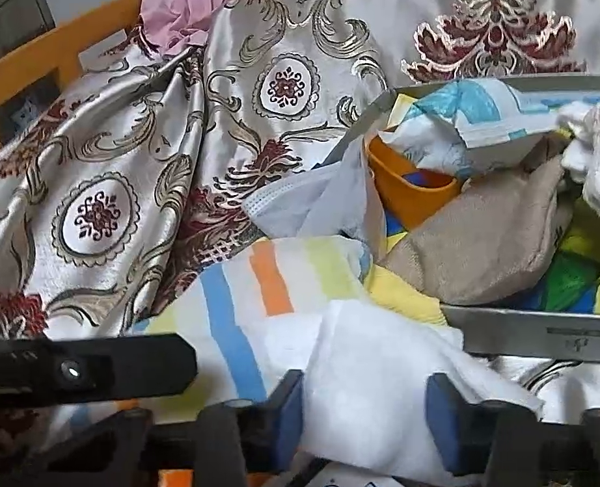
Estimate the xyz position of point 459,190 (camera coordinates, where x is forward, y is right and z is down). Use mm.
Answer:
(244, 83, -28)

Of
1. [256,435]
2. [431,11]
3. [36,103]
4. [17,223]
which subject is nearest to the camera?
[256,435]

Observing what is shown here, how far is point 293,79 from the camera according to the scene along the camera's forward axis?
0.430 metres

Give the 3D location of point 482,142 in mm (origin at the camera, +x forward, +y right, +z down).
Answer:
(198, 79, -45)

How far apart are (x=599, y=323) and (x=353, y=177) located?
0.496 ft

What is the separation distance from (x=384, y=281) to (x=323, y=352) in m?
0.050

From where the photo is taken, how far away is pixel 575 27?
1.168 ft

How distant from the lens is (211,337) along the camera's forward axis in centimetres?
17.5

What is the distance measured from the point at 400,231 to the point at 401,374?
0.113 meters

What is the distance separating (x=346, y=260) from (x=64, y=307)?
0.649 ft

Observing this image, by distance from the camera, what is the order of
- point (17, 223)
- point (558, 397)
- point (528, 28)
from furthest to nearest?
point (528, 28), point (17, 223), point (558, 397)

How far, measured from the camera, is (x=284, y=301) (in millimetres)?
179

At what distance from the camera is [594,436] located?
6.6 cm

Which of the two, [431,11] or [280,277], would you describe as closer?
[280,277]

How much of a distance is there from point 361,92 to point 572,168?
0.251 metres

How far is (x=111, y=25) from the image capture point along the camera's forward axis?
0.695 m

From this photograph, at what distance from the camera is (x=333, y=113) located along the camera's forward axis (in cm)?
41.5

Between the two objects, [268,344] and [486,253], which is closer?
[268,344]

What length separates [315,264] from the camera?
7.55 inches

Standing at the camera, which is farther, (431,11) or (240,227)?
(431,11)

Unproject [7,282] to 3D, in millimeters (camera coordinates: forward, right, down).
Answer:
(268, -189, 22)

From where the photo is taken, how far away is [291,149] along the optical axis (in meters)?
0.368

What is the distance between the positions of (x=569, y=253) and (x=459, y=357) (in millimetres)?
115
